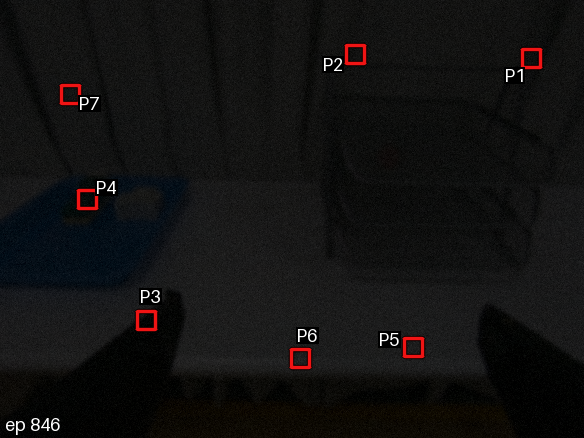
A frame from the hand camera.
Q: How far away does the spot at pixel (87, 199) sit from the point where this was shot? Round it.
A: 64 centimetres
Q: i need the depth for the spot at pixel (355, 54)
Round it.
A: 63 centimetres
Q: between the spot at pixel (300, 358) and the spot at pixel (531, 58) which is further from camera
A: the spot at pixel (531, 58)
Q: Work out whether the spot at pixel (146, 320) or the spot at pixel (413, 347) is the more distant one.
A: the spot at pixel (413, 347)
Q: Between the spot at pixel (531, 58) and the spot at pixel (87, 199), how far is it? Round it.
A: 82 centimetres
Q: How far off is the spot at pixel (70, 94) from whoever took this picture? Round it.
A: 68 centimetres
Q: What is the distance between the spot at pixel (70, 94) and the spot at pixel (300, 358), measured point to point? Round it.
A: 64 centimetres
